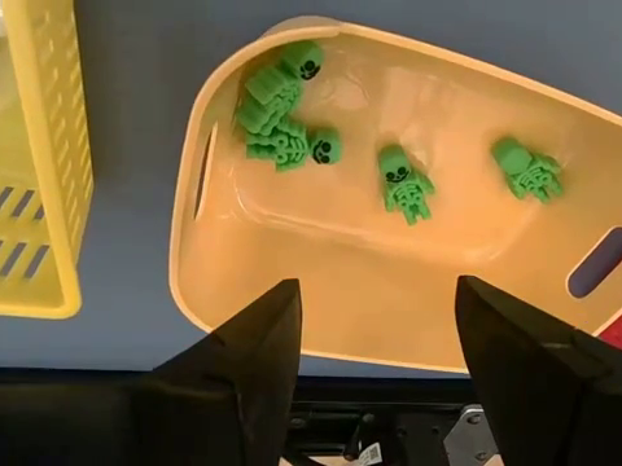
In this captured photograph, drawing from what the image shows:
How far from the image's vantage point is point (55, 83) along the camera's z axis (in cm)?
10.9

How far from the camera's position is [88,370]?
0.243 meters

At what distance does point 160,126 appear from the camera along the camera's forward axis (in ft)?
0.514

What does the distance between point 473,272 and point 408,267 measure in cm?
3.4

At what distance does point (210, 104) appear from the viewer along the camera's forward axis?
9.7 cm

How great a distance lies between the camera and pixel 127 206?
178mm

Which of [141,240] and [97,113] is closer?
[97,113]

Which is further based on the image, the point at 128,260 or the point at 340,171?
the point at 128,260

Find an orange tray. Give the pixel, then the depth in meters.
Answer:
[312, 280], 0.169 meters

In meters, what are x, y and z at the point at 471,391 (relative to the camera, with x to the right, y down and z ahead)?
(0.105, 0.104, 0.267)

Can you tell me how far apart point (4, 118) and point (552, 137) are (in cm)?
20.2

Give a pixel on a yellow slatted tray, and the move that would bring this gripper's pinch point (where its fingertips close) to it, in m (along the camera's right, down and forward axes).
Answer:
(3, 194), offset (-0.131, -0.032, 0.053)

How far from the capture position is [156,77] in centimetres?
14.6

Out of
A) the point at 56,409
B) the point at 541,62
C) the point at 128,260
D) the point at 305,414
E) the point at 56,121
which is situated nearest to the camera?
the point at 56,409

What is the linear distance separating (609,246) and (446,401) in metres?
0.152

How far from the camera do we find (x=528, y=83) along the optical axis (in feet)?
0.369

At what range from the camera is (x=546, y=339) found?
6.9 cm

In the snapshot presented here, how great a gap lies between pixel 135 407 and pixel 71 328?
0.217m

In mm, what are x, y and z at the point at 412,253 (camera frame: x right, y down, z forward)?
(47, 9, 191)
